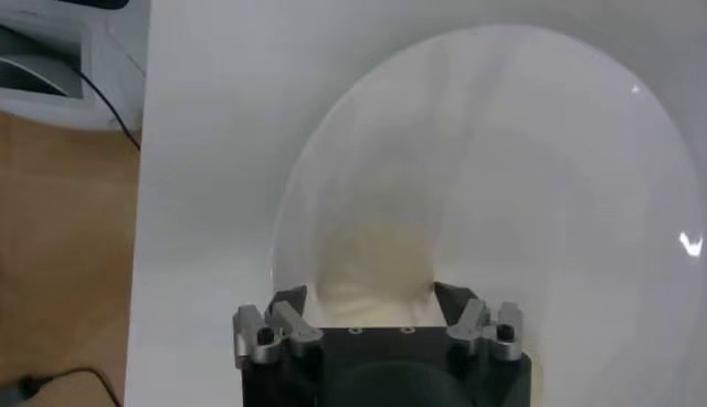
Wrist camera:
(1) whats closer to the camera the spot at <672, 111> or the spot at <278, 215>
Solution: The spot at <278, 215>.
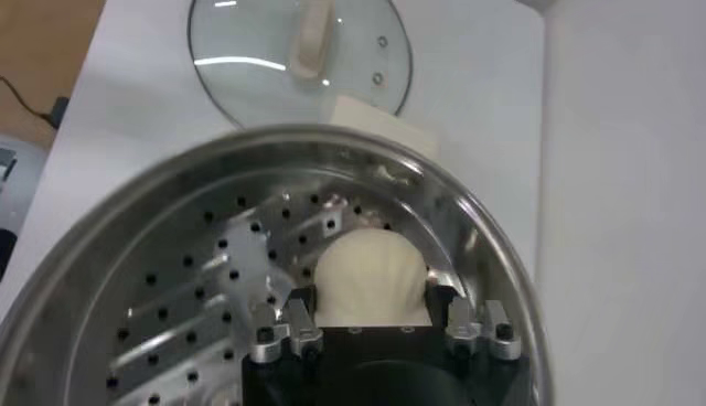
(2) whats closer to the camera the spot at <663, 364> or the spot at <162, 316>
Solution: The spot at <162, 316>.
